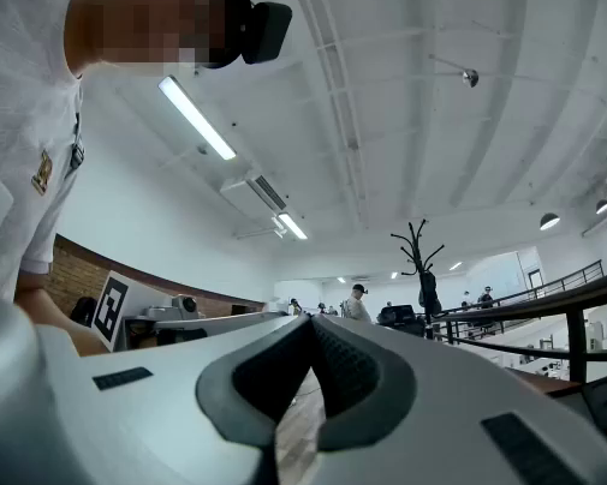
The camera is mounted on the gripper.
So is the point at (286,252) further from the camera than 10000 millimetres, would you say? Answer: no
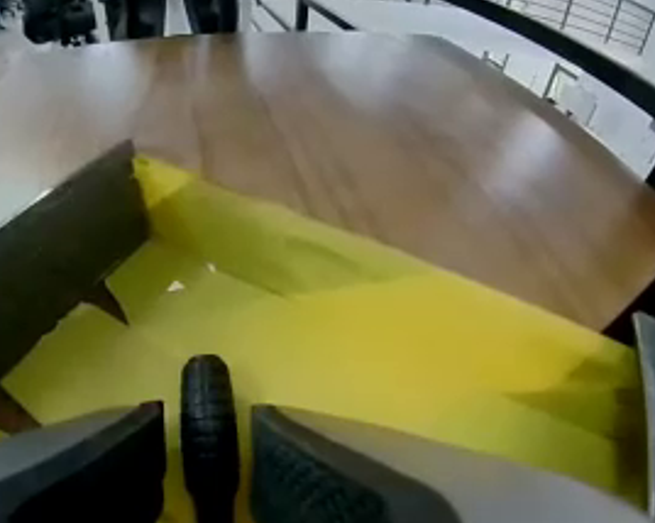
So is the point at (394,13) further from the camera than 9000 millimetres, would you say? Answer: no
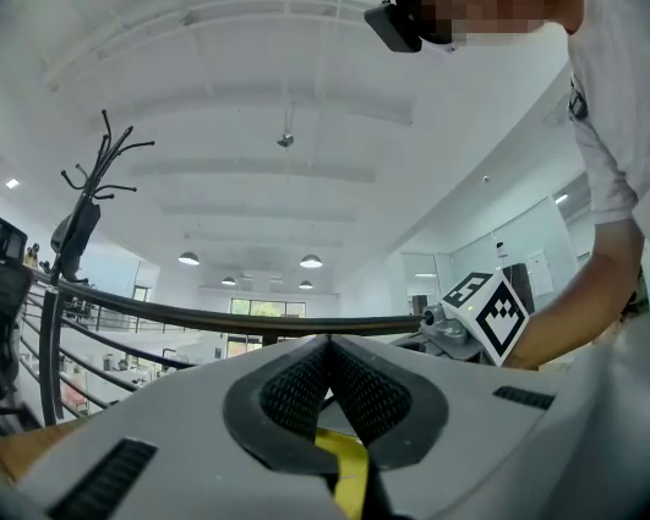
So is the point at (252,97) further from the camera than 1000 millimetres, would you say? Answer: yes
